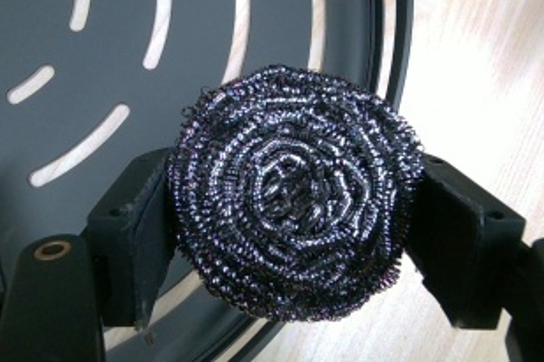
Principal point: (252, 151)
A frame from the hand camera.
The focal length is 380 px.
> What is the position of the round steel-wool scourer expressed in the camera frame? Axes: x right, y forward, z up. Answer in millimetres.
(9, 80, -3)
